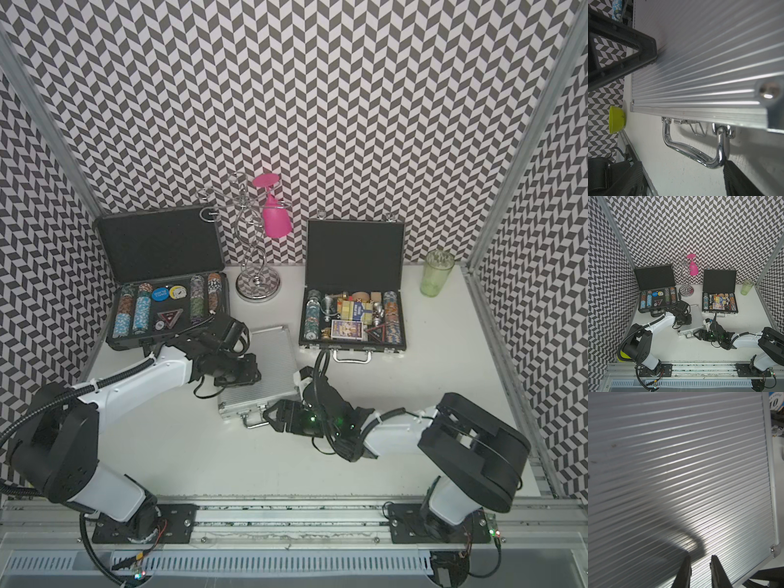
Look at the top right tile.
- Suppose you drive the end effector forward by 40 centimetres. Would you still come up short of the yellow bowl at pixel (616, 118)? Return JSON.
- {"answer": false}
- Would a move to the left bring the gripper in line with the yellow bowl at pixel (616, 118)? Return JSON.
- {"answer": true}
